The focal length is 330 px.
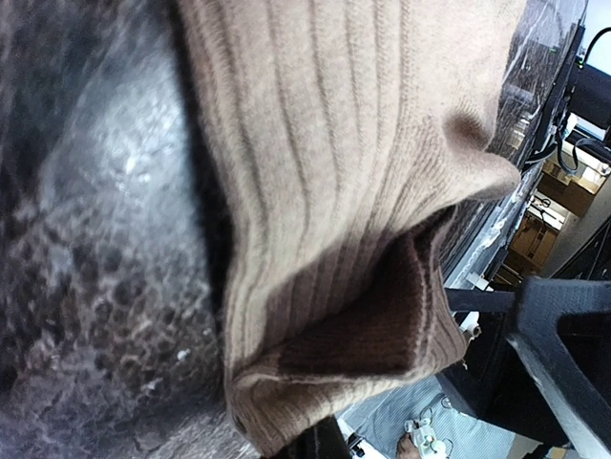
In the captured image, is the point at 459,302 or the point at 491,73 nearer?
the point at 491,73

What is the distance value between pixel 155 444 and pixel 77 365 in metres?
0.043

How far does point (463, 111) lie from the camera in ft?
0.246

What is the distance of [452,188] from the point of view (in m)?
0.076

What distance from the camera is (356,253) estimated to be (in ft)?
0.231

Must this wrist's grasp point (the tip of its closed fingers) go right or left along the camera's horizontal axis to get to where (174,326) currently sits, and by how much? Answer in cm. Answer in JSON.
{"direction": "left", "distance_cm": 2.2}

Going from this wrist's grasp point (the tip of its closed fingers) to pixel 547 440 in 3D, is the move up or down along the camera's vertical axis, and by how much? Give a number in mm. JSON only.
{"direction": "down", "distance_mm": 33}

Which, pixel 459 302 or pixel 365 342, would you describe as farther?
pixel 459 302

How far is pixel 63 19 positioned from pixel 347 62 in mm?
36

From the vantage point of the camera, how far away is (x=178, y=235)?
39 millimetres

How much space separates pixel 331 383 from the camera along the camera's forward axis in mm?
71

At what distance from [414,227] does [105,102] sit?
76 millimetres

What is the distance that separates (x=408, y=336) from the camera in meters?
0.063

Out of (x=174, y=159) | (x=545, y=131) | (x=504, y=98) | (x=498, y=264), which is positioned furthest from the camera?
(x=498, y=264)

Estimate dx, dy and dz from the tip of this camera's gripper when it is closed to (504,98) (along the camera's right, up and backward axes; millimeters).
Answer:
(86, 110, -20)

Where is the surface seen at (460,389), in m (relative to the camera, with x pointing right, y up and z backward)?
(0.074, -0.072, -0.124)

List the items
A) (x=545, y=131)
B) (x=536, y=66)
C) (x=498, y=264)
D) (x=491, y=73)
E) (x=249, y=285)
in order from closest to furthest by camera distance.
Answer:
(x=249, y=285) → (x=491, y=73) → (x=536, y=66) → (x=545, y=131) → (x=498, y=264)

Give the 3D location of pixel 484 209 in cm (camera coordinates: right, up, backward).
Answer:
(13.6, 1.5, -21.0)

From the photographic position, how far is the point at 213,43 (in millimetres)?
29

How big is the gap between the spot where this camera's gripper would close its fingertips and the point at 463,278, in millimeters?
263

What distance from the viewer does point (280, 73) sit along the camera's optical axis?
37 millimetres

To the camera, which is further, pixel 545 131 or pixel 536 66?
pixel 545 131

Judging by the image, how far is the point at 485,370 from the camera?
12.8cm

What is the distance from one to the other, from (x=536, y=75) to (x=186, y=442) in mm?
237

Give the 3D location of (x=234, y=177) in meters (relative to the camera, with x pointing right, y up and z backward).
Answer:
(-0.008, 0.007, -0.041)

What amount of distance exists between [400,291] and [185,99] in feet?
0.207

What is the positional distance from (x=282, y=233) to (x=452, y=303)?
10.5cm
